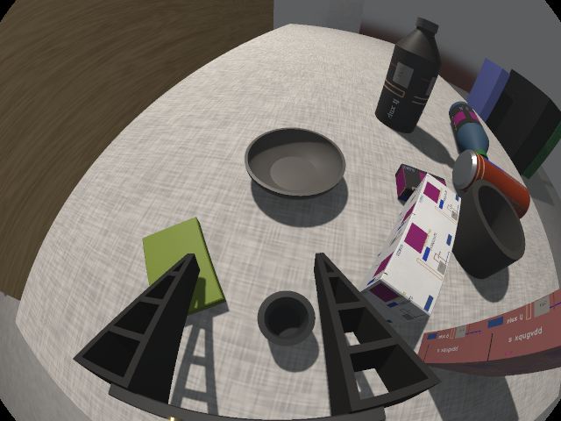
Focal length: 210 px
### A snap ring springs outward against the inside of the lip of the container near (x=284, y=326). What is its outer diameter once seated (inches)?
0.9 in

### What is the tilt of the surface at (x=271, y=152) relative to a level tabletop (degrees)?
34 degrees

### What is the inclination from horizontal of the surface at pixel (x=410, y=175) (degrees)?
0 degrees

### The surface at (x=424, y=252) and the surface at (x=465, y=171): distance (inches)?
6.4 in

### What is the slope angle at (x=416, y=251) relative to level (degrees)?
0 degrees

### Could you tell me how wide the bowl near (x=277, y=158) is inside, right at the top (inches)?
3.3 in

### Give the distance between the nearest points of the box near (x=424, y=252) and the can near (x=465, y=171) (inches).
2.9 in

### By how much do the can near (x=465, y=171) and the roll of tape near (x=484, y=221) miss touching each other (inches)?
0.4 in

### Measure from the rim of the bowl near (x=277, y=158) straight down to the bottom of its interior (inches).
0.8 in

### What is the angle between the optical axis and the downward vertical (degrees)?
34 degrees

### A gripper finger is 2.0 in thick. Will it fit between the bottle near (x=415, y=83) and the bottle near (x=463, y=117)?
yes

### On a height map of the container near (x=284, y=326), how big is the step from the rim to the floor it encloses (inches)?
1.0 in

